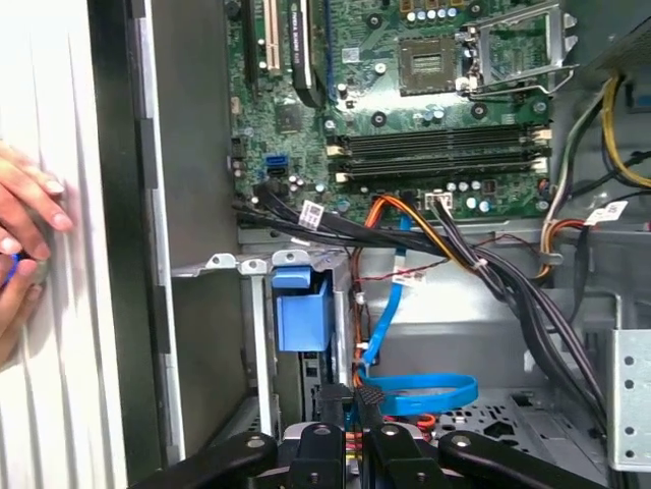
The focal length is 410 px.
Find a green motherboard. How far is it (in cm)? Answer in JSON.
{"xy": [360, 102], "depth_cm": 31.5}
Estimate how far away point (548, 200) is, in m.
0.295
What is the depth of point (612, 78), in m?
0.277
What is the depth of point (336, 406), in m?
0.144
